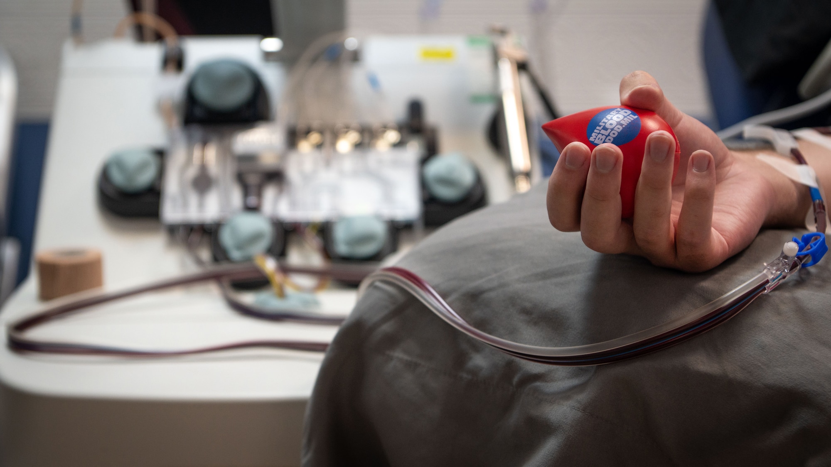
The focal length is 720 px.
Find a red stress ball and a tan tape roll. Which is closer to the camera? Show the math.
Red stress ball: at (615, 134), depth ≈ 41.9 cm
Tan tape roll: at (68, 272), depth ≈ 86.4 cm
Compare the depths: 41.9 < 86.4
Answer: red stress ball
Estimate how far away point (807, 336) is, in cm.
42.5
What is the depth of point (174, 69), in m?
1.232
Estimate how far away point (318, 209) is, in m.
1.113
